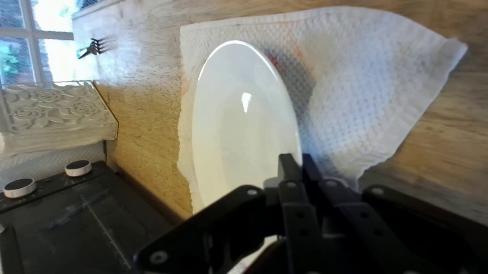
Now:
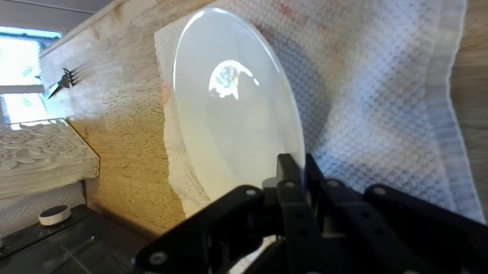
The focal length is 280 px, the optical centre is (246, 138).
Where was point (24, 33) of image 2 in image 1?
out of view
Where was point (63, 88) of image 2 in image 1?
[91, 53]
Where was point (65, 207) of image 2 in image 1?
[87, 162]
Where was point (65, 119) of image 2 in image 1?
[91, 82]
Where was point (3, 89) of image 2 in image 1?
[41, 34]
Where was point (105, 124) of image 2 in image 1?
[124, 95]
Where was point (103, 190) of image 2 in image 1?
[120, 151]
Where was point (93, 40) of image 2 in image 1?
[118, 17]
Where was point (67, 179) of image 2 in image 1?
[89, 139]
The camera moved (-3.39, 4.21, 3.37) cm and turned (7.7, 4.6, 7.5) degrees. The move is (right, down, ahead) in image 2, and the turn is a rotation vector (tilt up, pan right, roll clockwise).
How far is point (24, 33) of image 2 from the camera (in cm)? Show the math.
Match in image 1: out of view, so can't triangulate
Depth by eye ≈ 150.2 cm
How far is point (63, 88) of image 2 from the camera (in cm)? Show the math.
Match in image 1: (91, 53)
Lens distortion: small
Corrected for the turn = (91, 53) rotated by (-7.7, -4.6, -7.5) degrees = (57, 112)
Disparity in y = 112 − 88 = 24 px
Pixels from centre = 112 − 138 = -26 px
Depth = (focal length × move down − pixels from centre × move ahead) / disparity = (280 × 4.21 − (-26) × 3.37) / 24 = (1178.8 − (-87.62)) / 24 = 1266.42 / 24 = 52.8 cm
